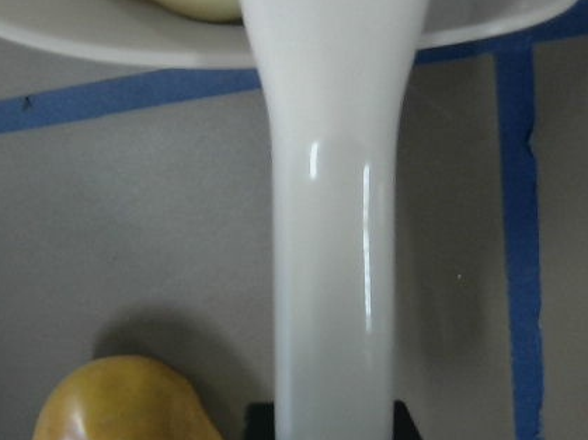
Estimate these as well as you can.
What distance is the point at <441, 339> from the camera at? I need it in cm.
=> ~21.2 cm.
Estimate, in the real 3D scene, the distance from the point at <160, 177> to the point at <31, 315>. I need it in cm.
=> ~7.2 cm.
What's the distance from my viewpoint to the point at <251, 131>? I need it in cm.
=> ~19.0 cm.
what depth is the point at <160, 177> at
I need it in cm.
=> ~19.8 cm.
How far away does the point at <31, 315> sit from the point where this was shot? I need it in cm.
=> ~22.3 cm.
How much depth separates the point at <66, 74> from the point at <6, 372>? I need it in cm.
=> ~4.4 cm.
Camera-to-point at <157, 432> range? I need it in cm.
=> ~19.3 cm.
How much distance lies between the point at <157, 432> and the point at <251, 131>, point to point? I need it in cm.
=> ~9.4 cm.
